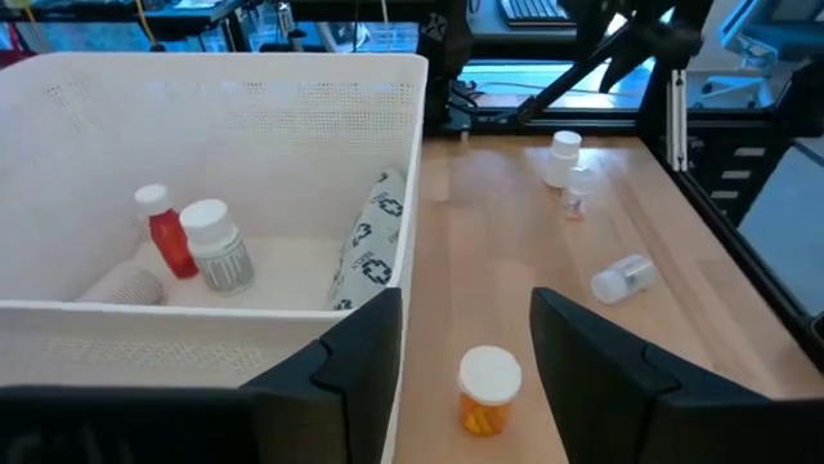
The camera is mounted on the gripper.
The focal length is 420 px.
- If this photo were printed on clear film and viewed from the back, would the red bottle at pixel (x=152, y=199) be on the left or right of the orange pill bottle at pixel (x=491, y=369)?
- right
- If the wrist rolled 180 degrees so the camera is upside down, would the white-capped bottle at pixel (x=213, y=232) show up to the left or right of the orange pill bottle at pixel (x=491, y=369)?
- right
